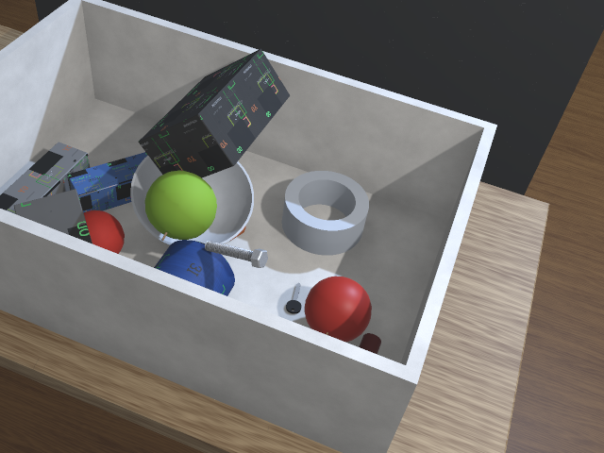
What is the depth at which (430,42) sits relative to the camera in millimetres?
1293

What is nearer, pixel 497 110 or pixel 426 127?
pixel 426 127

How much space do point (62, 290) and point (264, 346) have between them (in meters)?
0.23

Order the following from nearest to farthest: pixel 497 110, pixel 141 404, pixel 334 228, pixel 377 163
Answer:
pixel 141 404, pixel 334 228, pixel 377 163, pixel 497 110

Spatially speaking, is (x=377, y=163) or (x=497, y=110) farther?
(x=497, y=110)

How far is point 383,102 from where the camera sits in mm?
875

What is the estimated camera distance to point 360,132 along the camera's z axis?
92.1cm

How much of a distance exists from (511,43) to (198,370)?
0.86m

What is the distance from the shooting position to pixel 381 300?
85.6 centimetres

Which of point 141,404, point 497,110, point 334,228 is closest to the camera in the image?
point 141,404

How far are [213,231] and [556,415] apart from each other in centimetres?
135.2

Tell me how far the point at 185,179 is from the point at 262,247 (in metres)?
0.18

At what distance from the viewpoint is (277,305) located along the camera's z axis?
834mm

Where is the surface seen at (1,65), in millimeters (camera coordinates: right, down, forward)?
(-367, -197, 836)

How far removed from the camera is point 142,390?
0.74 metres

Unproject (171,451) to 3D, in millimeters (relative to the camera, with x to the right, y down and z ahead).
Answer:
(-320, 550, 1674)

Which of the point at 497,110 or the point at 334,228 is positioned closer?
the point at 334,228

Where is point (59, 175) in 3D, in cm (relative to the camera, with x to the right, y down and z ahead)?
(-31.6, -6.7, 89.3)

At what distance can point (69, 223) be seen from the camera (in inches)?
30.47

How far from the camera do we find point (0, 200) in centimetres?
85.2

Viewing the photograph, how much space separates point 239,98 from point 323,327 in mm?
283

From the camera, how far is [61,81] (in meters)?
0.97

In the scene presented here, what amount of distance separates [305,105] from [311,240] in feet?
0.61
